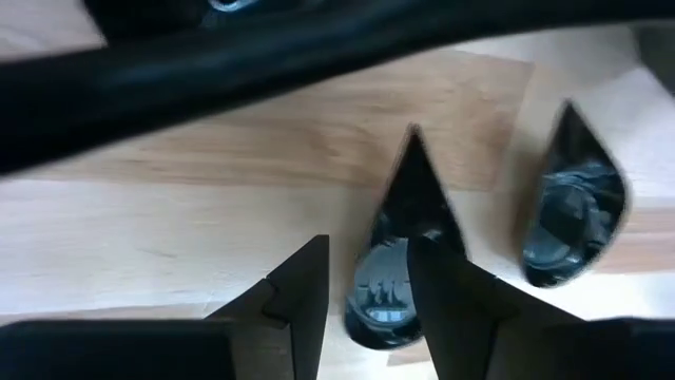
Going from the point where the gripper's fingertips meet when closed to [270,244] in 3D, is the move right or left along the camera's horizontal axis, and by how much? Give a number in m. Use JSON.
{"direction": "left", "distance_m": 0.033}

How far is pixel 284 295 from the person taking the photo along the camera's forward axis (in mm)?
67

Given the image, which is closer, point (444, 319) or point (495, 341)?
point (495, 341)

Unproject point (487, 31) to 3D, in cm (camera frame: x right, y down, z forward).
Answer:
(4.5, -4.9, 10.3)

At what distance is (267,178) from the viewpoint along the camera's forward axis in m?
0.105

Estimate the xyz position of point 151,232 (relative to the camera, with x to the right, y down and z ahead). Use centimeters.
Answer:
(-5.7, 1.2, 10.2)

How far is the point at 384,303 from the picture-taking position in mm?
125

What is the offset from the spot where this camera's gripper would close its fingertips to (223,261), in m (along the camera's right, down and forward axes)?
(-0.049, 0.003, 0.003)

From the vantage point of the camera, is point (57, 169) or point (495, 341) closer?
point (495, 341)

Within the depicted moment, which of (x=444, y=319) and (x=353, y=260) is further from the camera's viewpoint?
(x=353, y=260)

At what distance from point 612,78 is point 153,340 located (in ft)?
0.520

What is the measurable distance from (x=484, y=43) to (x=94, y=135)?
11.4 cm

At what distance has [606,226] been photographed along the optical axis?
13.9 cm

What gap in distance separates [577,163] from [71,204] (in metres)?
0.155

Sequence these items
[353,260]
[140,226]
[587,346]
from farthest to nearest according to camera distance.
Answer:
1. [353,260]
2. [140,226]
3. [587,346]

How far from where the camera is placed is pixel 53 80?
3.10 inches

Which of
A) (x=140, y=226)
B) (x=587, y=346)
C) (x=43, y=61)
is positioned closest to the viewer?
(x=587, y=346)

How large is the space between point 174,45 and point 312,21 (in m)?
0.035

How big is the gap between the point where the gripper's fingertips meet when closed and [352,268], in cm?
2.1

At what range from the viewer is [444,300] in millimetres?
78

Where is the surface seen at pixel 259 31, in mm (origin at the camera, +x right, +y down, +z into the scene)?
(-20, -41, 85)

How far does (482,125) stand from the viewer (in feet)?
0.384

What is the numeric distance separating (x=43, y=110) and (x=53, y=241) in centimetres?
3.8

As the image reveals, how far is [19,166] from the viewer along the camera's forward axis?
3.37 inches

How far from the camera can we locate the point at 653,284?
0.614 ft

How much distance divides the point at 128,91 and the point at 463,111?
0.321 feet

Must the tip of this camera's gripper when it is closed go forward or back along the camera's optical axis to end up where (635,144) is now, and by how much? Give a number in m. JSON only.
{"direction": "forward", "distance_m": 0.030}
